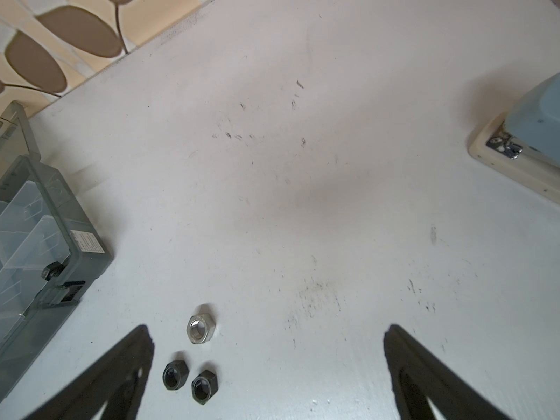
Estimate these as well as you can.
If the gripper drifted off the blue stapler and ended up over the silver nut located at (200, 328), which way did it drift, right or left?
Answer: left
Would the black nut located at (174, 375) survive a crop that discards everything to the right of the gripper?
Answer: yes
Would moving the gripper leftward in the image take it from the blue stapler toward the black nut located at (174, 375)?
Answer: yes
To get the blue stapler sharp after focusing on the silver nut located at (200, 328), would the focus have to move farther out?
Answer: no
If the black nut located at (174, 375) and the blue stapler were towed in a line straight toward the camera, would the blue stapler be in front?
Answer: yes
